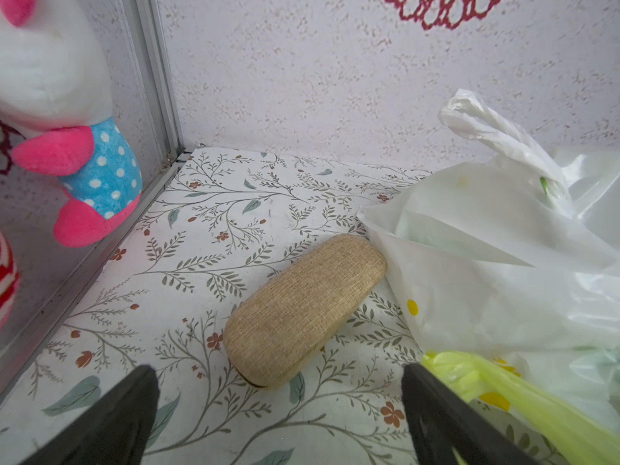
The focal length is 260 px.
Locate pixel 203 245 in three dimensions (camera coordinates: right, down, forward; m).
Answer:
(-0.110, 0.013, 0.257)

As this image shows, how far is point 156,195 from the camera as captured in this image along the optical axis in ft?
1.01

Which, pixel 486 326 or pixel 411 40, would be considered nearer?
pixel 486 326

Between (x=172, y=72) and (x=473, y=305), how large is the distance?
1.489ft

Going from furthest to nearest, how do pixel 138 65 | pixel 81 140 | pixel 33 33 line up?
1. pixel 138 65
2. pixel 81 140
3. pixel 33 33

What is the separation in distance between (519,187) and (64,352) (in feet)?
1.05

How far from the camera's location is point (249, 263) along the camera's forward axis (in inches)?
9.79

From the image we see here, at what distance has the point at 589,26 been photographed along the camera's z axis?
0.34m

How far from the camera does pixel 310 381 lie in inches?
7.24

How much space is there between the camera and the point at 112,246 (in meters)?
0.24

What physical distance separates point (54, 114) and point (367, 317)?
265 millimetres

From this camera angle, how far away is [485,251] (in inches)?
6.76

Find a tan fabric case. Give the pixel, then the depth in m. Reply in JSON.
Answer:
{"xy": [304, 309], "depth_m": 0.182}

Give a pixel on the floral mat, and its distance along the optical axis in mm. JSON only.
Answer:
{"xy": [214, 242], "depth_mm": 262}

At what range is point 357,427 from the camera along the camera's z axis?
17.0cm

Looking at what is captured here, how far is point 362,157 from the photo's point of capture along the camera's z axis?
1.363 feet

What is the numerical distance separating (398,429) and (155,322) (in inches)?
7.41

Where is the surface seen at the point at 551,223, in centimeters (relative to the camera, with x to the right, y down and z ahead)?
(12.8, -0.5, 15.2)

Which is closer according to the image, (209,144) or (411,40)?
(411,40)
